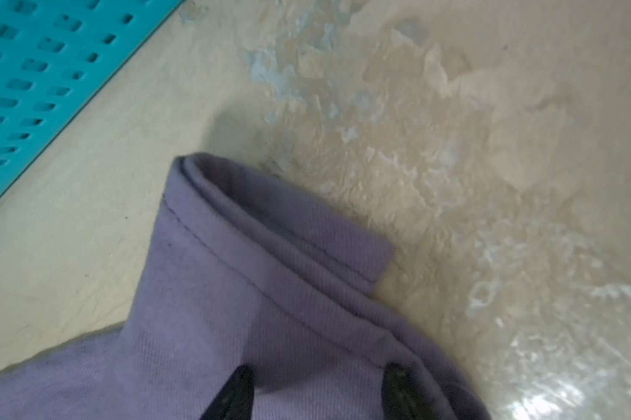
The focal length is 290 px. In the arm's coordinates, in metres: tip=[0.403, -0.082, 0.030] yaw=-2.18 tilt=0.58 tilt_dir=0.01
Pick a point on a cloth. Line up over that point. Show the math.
Cloth: pixel (261, 272)
Where the gripper would land: (317, 381)
Offset right in the image ≈ -0.018 m
Offset up in the image ≈ 0.035 m
Image right, in the arm's axes = (cos(yaw), sin(yaw)) = (cos(-2.18), sin(-2.18)) = (-0.572, -0.820)
Image up, in the arm's axes = (-sin(yaw), cos(yaw)) = (0.820, -0.572)
Move = offset right * image right + offset up * image up = -0.018 * (-0.572, -0.820) + 0.035 * (0.820, -0.572) = (0.039, -0.005) m
Target = tip + move = (0.403, -0.082) + (0.039, -0.005) = (0.442, -0.087) m
Length of the move = sqrt(0.039^2 + (-0.005)^2) = 0.039 m
Lined up before moving (within 0.02 m)? 0.039 >= 0.02, so no
